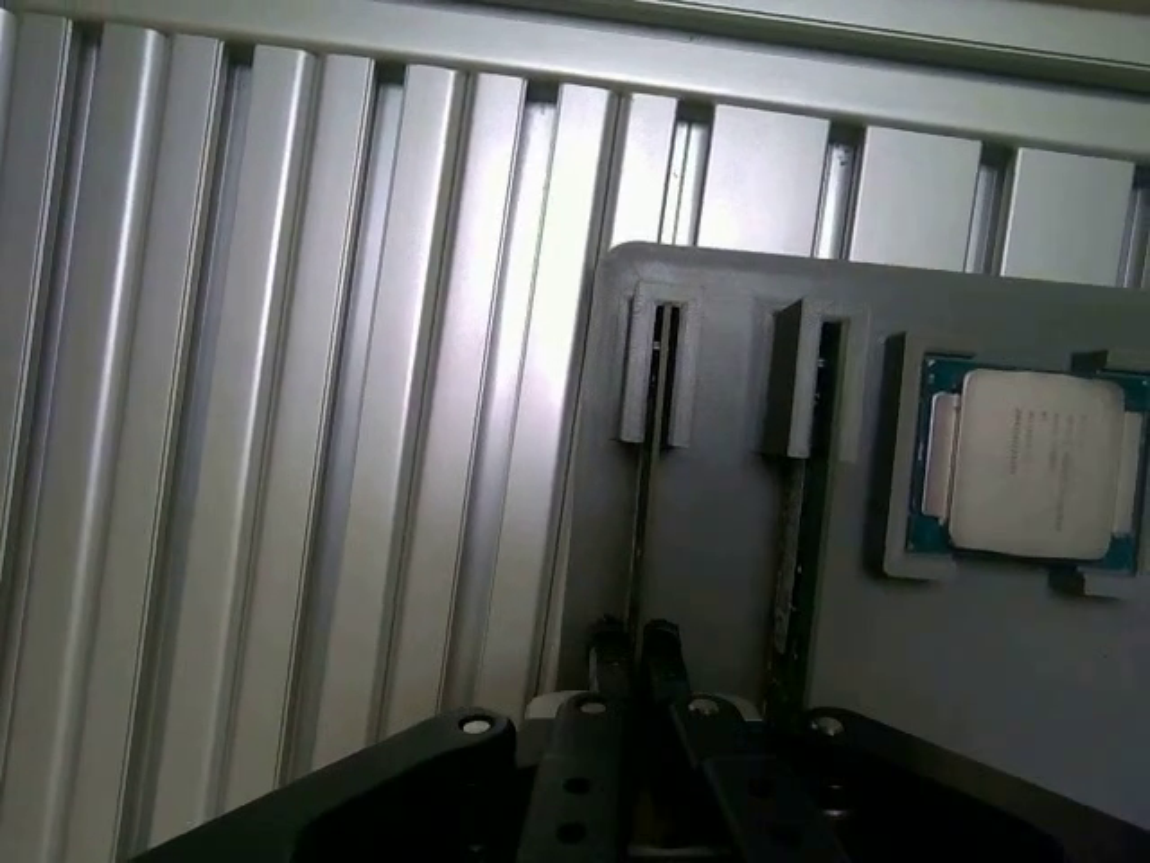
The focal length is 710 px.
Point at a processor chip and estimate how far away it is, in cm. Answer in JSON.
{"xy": [1034, 459], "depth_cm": 16.8}
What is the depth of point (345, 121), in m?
0.187
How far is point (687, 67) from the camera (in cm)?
18.6
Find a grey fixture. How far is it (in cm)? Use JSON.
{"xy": [719, 596], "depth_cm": 18.0}
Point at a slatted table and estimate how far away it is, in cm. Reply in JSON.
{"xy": [272, 452], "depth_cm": 18.6}
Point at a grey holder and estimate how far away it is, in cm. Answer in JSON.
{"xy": [719, 560], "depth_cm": 18.0}
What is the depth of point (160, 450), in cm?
18.6
